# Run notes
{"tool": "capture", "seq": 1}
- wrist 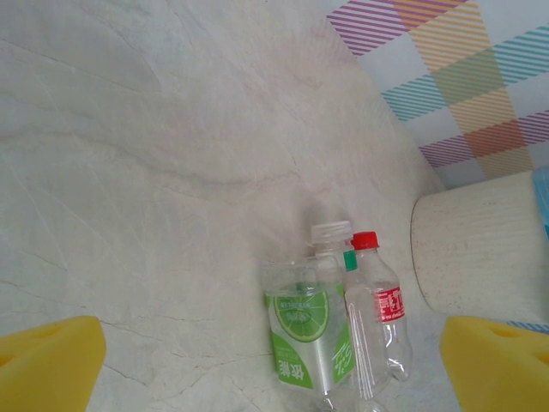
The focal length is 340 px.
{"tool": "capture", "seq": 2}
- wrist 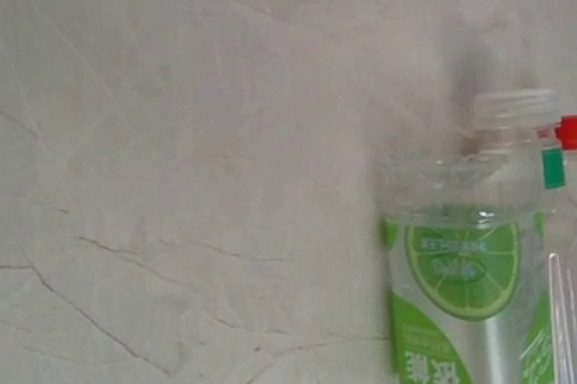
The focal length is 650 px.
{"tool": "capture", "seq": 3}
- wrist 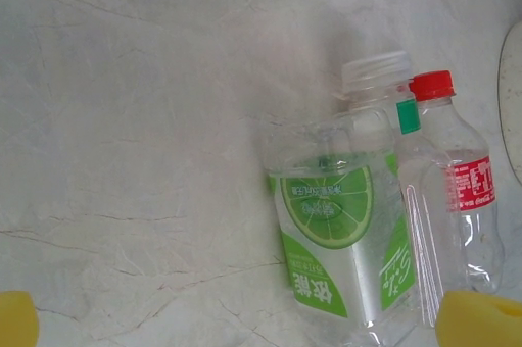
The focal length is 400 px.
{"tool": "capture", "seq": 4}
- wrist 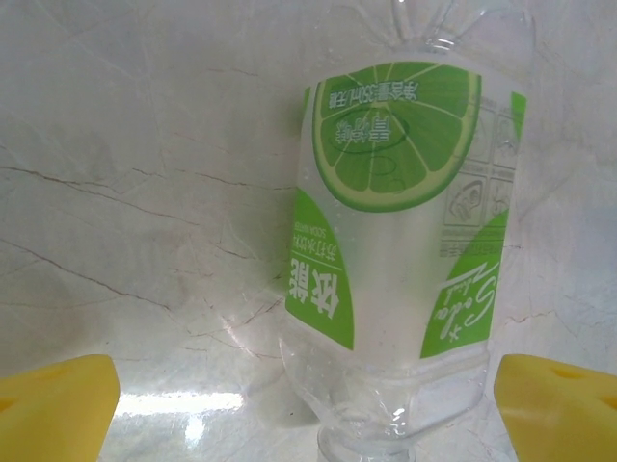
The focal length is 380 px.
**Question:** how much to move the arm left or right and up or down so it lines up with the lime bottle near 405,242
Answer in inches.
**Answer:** right: 0.9 in, up: 1.2 in

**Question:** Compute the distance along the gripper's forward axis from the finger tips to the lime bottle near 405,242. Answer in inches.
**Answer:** 0.4 in

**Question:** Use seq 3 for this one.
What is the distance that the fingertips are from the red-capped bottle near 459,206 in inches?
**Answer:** 8.3 in

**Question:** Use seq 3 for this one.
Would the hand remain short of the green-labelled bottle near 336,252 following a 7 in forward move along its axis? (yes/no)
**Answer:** no

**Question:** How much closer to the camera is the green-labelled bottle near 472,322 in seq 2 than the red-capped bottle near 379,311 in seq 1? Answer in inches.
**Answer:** 3.8 in

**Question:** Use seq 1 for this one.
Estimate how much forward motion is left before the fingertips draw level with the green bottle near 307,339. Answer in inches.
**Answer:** 4.7 in

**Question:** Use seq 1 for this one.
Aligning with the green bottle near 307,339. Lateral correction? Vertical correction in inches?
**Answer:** right: 1.1 in, down: 5.2 in

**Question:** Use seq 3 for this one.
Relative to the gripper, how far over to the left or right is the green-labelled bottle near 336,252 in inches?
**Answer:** right: 1.9 in

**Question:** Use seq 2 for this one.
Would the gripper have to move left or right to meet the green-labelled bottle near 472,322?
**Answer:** right

